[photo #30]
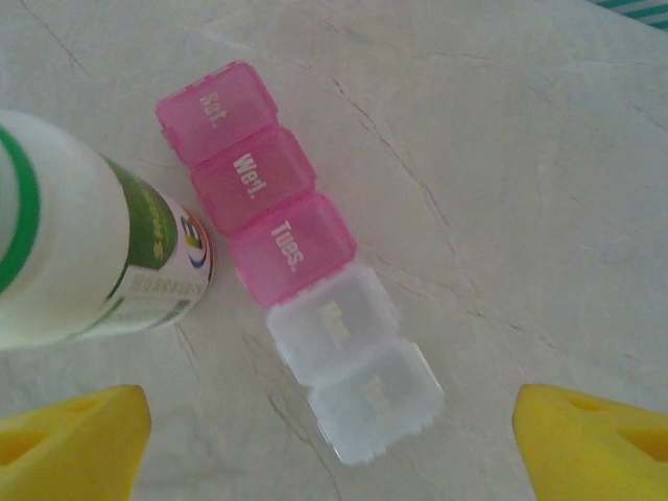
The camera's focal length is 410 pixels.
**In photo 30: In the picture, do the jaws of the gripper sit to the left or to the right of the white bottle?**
Right.

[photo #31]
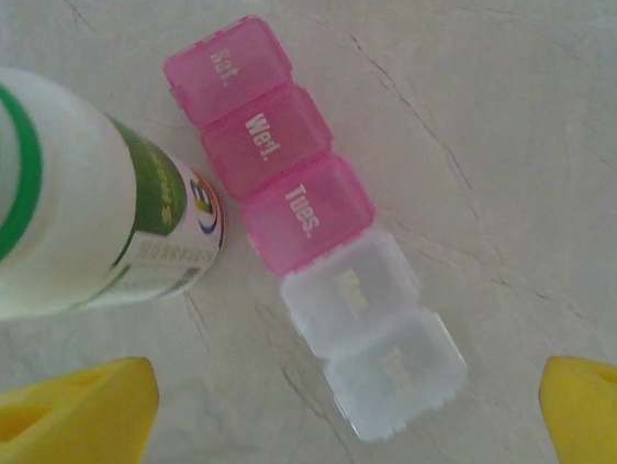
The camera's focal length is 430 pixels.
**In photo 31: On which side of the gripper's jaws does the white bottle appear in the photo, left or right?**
Left.

